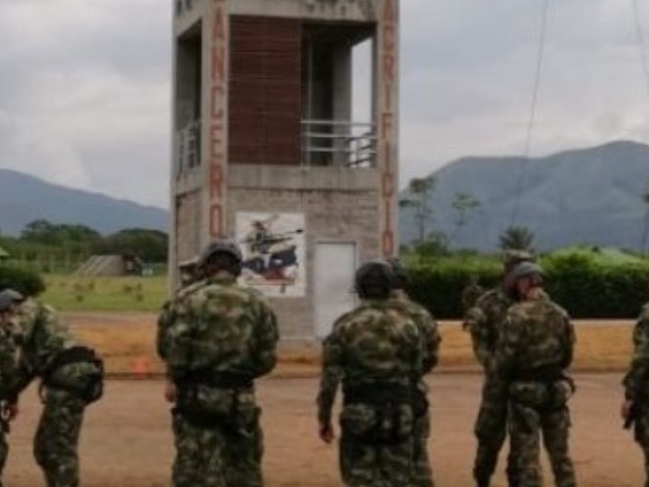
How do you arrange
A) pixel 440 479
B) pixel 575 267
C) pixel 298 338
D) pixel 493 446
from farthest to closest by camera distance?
pixel 575 267 → pixel 298 338 → pixel 440 479 → pixel 493 446

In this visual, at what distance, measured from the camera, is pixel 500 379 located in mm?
9606

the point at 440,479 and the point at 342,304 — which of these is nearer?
the point at 440,479

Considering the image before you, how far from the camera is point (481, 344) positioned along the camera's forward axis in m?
10.1

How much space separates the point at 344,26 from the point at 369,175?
3514mm

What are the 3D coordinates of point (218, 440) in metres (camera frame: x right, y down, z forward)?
(-0.66, 1.23, 7.74)

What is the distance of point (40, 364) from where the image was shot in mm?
9098

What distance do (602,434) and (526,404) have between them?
21.8 feet

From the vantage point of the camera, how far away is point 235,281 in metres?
8.12

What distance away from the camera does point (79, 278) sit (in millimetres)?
78305

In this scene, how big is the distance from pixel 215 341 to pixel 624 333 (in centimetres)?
2602

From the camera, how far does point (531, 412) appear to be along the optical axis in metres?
9.34

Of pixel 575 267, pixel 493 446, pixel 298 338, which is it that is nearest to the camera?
pixel 493 446

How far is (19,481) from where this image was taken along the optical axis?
36.5 feet

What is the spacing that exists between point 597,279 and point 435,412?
27073 mm

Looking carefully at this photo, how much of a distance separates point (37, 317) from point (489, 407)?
353cm

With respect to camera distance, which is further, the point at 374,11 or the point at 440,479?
the point at 374,11

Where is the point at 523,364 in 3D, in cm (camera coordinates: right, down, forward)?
(143, 89, 931)

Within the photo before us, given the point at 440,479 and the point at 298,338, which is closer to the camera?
the point at 440,479

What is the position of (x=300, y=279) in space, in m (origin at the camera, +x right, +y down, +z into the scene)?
(-0.58, 0.83, 28.36)

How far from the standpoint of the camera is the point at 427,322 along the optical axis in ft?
31.0

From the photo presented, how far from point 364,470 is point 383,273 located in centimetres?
131

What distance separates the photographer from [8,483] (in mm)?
11036
